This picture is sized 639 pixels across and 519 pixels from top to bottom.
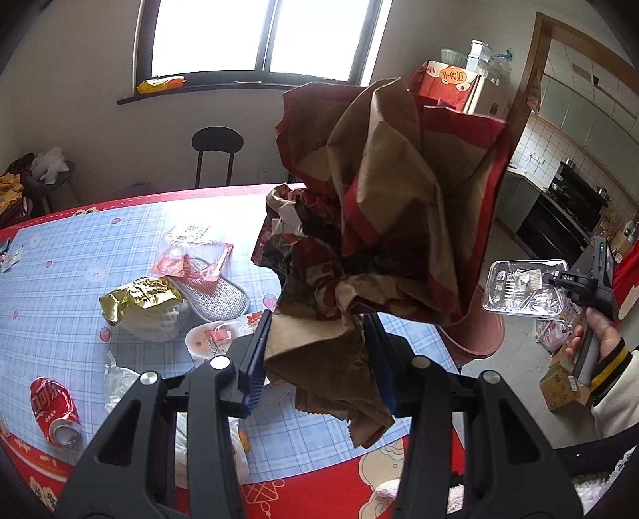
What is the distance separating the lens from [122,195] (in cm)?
103.1

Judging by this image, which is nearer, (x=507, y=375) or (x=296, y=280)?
(x=296, y=280)

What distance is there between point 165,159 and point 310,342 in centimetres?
143.1

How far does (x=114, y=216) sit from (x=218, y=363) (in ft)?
2.055

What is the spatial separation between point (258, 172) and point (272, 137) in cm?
24.8

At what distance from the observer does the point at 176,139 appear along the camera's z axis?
3.434ft

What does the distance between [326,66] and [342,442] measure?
1.803 m

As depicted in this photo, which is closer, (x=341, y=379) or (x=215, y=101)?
(x=341, y=379)

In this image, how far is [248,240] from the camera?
0.479 meters

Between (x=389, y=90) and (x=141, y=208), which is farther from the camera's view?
(x=141, y=208)

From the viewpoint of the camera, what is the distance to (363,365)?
9.3cm

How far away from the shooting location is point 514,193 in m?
2.295

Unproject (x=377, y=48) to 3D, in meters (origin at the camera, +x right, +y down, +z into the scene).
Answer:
(0.374, -1.355, 1.140)

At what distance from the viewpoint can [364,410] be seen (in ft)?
0.284

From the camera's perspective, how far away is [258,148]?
4.440 feet

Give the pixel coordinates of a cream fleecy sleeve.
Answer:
[611,395]

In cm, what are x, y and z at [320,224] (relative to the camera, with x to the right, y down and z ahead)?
(0.0, -1.2, 9.7)

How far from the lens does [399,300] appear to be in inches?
3.02
